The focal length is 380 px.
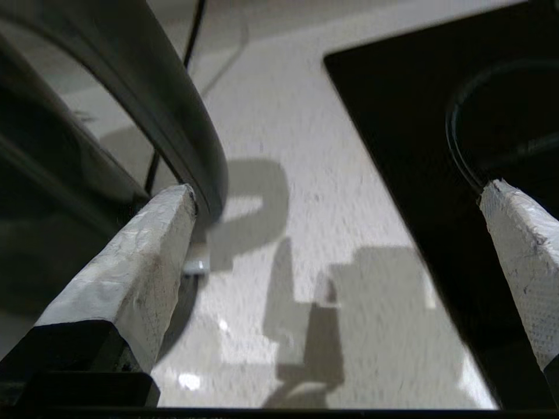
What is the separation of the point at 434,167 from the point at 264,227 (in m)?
0.150

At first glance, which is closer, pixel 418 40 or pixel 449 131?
pixel 449 131

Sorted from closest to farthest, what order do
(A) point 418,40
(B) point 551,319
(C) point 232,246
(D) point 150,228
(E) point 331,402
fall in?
(B) point 551,319, (D) point 150,228, (E) point 331,402, (C) point 232,246, (A) point 418,40

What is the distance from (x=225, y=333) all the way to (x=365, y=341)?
9.9 centimetres

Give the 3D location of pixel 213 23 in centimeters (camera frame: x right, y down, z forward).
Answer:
(-6.9, -19.7, 40.6)

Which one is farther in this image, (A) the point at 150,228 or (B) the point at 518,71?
(B) the point at 518,71

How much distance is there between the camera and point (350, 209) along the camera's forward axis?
302 mm

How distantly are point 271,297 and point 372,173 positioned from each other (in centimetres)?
13.3

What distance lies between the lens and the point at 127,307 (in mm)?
78

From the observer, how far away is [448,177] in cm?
30.0

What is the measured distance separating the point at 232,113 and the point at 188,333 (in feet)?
0.673

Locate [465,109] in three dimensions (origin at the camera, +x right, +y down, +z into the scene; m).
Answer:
(0.170, -0.092, 0.333)

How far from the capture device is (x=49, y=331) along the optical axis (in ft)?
0.233

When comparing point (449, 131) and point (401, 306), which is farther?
point (449, 131)

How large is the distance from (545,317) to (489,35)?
1.292 ft

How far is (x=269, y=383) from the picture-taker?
0.818 feet

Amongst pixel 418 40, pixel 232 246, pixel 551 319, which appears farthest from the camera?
pixel 418 40

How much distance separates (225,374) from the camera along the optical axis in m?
0.256

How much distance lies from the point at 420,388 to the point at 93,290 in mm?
224

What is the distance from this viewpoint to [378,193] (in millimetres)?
305

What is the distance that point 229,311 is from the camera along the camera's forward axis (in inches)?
10.92

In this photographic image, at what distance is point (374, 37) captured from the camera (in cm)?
39.6

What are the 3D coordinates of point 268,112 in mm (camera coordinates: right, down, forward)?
(-10, -93, 364)
